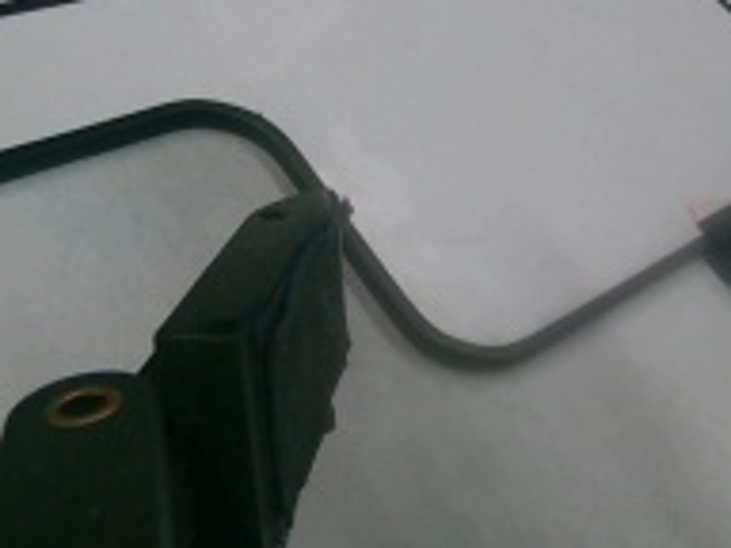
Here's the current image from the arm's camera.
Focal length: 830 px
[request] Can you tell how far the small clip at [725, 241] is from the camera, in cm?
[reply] 19.1 cm.
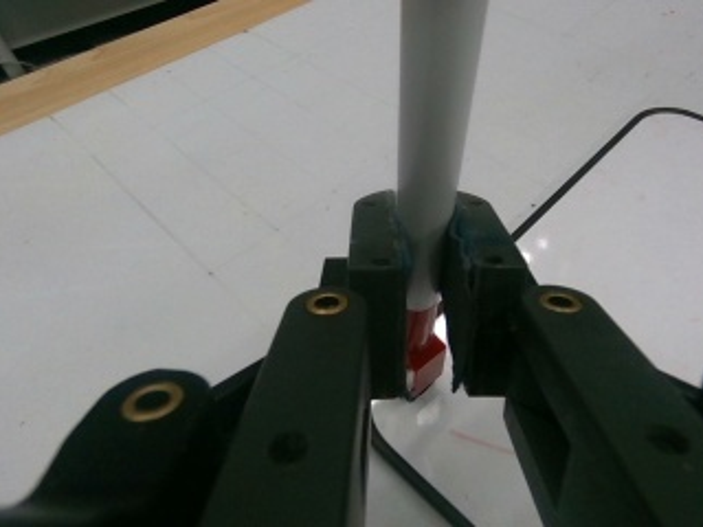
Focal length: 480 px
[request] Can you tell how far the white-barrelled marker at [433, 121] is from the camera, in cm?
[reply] 7.8 cm.
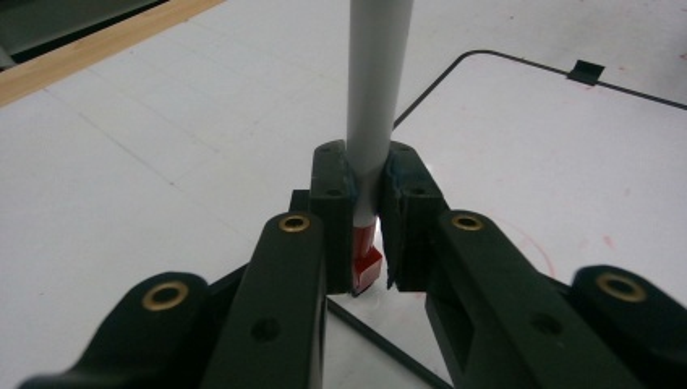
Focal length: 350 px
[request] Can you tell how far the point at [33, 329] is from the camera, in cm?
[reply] 13.7 cm.
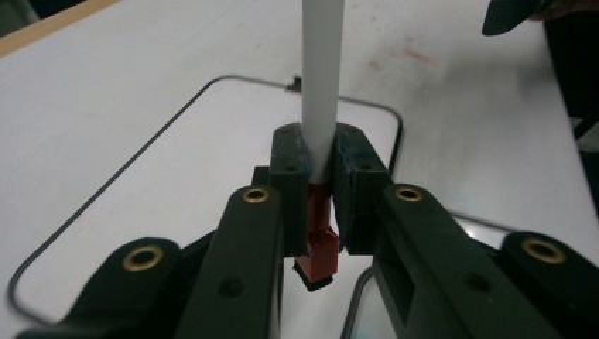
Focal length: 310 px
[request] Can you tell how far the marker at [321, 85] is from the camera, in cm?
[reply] 8.6 cm.
